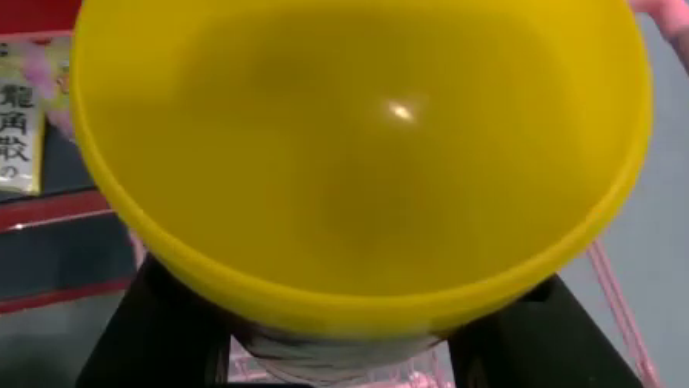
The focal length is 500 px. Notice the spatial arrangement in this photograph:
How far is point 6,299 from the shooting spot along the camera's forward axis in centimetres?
92.2

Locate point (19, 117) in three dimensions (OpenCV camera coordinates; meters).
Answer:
(-0.435, -0.101, 0.632)

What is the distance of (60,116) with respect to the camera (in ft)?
1.996

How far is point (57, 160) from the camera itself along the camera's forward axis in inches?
25.60

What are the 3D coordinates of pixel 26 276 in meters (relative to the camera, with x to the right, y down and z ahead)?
(-0.620, 0.163, 0.939)

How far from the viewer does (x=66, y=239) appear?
976 mm

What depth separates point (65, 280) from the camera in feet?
3.148

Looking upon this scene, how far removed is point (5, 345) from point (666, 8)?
1.198 m

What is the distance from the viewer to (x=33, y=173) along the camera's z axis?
62.4 centimetres

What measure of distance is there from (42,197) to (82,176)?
2.24 inches

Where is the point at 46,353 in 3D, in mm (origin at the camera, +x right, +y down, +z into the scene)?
(-605, 325, 987)

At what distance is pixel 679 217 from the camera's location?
1700 millimetres

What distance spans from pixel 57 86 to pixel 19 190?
0.502ft

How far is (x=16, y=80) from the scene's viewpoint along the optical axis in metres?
0.644

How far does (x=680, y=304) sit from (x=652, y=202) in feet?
1.007

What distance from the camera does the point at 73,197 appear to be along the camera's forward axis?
655 mm
